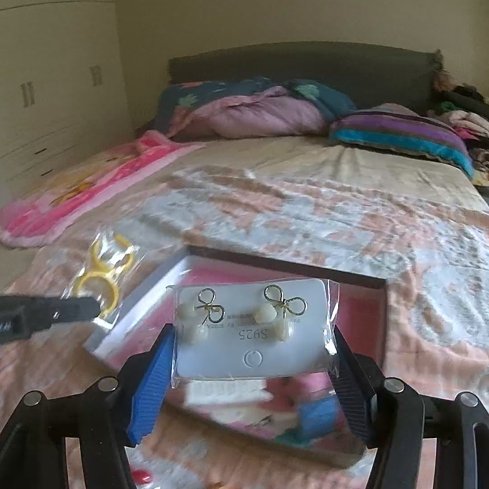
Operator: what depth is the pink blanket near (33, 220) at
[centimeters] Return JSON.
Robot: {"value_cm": 66.6}
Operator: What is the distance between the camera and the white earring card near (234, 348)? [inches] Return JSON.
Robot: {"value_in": 4.0}
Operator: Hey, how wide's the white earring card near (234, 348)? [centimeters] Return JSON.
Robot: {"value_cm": 3.9}
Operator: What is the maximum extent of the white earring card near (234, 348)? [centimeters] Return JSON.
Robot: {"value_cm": 6.2}
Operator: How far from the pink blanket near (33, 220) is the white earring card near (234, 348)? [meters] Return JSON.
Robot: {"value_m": 0.896}
